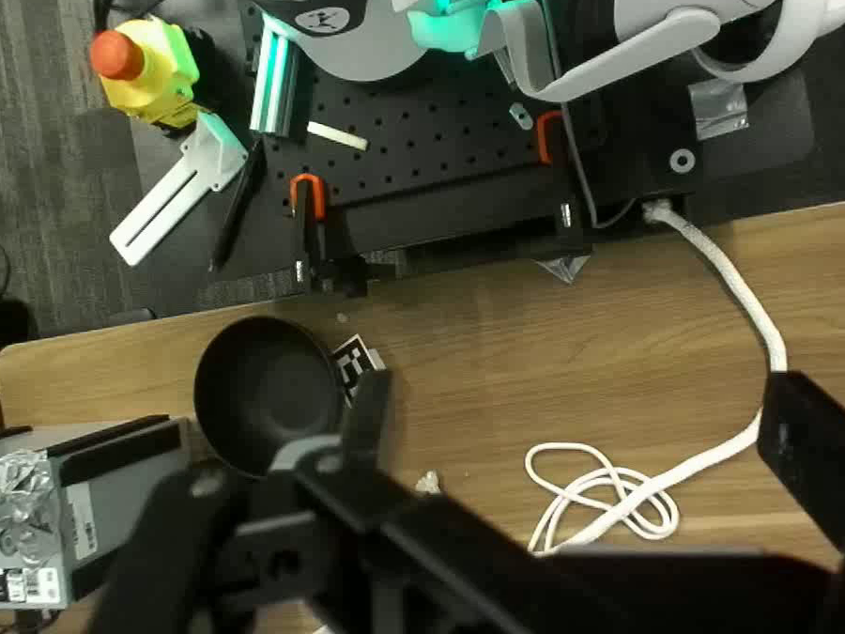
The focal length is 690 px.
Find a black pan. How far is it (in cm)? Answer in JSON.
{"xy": [266, 386], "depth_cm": 78.6}
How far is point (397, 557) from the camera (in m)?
0.089
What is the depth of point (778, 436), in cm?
15.3
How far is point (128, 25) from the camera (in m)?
0.610
